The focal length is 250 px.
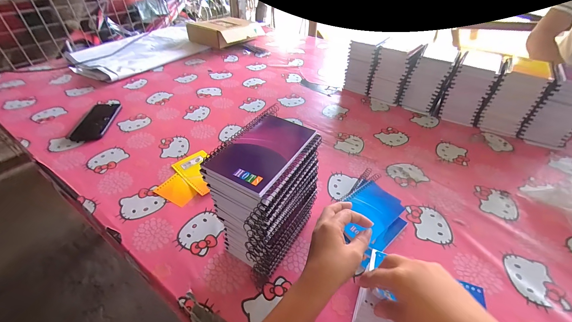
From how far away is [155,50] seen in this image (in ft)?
3.502

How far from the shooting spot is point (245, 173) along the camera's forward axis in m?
0.266

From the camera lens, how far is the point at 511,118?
2.156 feet

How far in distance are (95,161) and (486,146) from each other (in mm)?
959

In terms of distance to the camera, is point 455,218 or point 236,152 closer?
point 236,152

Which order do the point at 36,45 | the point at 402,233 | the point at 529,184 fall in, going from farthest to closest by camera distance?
the point at 36,45 → the point at 529,184 → the point at 402,233

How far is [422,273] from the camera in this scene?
23.9 centimetres

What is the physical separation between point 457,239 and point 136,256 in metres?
0.547

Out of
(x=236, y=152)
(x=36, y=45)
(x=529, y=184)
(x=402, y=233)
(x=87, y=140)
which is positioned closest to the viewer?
(x=236, y=152)

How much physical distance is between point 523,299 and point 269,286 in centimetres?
37.5

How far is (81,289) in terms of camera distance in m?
1.269

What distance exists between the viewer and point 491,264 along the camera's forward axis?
412 mm

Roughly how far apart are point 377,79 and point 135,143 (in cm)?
71.0

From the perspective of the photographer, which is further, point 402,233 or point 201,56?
point 201,56

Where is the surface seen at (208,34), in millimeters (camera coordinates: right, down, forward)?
(-339, -549, 1085)

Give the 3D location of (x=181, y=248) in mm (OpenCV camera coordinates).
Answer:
(-174, 144, 412)

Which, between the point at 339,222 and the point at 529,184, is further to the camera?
the point at 529,184

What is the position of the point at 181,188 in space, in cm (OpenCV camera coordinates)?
(-21.4, 5.7, 50.8)

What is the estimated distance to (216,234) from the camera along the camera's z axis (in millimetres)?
435

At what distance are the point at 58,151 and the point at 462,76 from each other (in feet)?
3.360

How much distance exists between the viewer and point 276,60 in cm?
106.4

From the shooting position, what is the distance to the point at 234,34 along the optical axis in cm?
107.8

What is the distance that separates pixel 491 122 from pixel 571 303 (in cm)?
46.7
